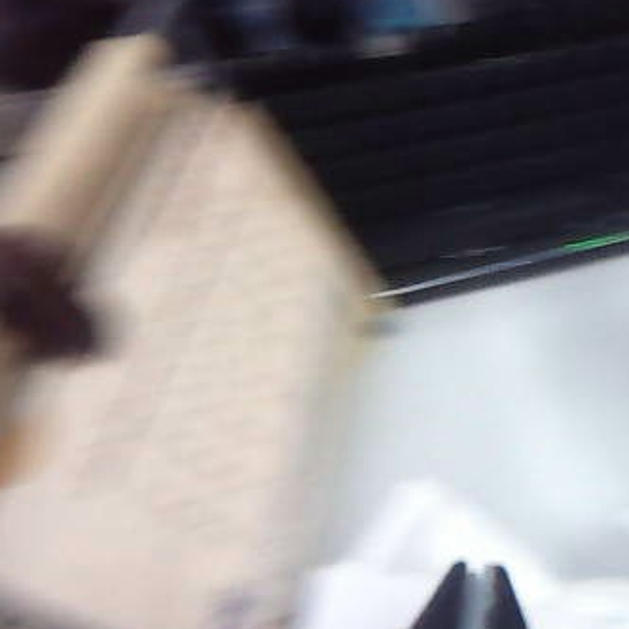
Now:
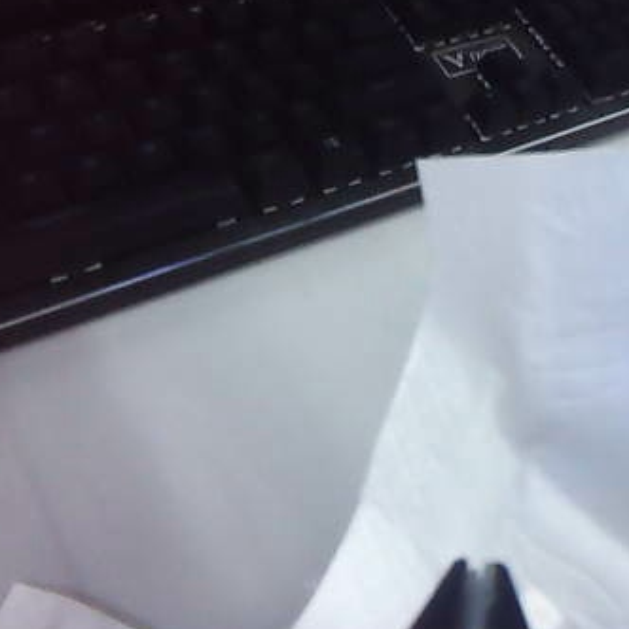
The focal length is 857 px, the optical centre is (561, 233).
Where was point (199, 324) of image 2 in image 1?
[568, 303]
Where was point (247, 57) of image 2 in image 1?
[628, 89]
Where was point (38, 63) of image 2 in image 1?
[478, 85]
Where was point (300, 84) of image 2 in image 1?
out of view
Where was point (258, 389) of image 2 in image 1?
[608, 363]
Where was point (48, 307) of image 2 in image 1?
[468, 272]
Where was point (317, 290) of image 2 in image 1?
out of view
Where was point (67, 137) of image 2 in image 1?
[493, 144]
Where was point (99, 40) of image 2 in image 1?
[521, 69]
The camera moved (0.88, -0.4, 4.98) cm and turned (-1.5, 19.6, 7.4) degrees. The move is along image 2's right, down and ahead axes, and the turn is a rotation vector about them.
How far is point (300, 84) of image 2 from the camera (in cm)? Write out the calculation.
Match in image 1: out of view, so can't triangulate
Estimated depth ≈ 33.9 cm
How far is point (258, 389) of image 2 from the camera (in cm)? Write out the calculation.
Match in image 1: (608, 363)
Lens distortion: small
Without the rotation = (608, 363) rotated by (1.5, -19.6, -7.4) degrees = (325, 357)
Disparity in x = 325 − 258 = 67 px
Pixels from centre = 325 − 561 = -236 px
Depth = (focal length × move right − pixels from centre × move ahead) / disparity = (857 × 0.88 − (-236) × 4.98) / 67 = (754.16 − (-1175.28)) / 67 = 1929.44 / 67 = 28.8 cm
